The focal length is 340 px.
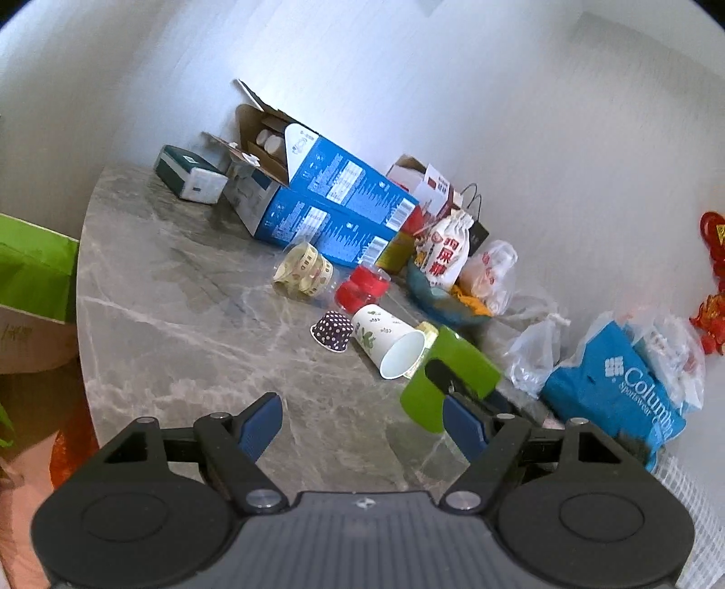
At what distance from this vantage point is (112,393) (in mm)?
174

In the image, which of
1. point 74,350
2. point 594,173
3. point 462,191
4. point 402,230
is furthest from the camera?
point 462,191

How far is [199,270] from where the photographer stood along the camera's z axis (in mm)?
363

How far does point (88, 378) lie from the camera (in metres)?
0.168

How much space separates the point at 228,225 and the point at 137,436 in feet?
1.711

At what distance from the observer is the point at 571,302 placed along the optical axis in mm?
951

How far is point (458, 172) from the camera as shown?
3.706ft

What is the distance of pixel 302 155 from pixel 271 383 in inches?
14.54

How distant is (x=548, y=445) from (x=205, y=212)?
58.3 centimetres

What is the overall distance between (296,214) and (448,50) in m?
0.730

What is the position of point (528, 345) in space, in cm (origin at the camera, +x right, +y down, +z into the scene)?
(39.6, 5.8, 73.3)

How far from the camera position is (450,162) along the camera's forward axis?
107.1 cm

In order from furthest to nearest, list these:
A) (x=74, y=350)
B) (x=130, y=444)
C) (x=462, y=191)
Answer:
(x=462, y=191) > (x=74, y=350) > (x=130, y=444)

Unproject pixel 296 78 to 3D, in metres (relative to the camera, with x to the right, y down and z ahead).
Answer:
(-0.143, -0.537, 0.598)

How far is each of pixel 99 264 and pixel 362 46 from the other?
0.749m

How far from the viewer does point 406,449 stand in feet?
1.030

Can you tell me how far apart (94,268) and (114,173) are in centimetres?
32.9

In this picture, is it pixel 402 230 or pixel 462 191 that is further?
pixel 462 191

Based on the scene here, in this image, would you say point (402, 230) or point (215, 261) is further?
point (402, 230)

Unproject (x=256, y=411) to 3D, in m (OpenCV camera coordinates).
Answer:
(-0.038, 0.033, 0.118)

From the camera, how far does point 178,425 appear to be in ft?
0.632

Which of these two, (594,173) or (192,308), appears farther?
(594,173)

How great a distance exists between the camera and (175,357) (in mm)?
238
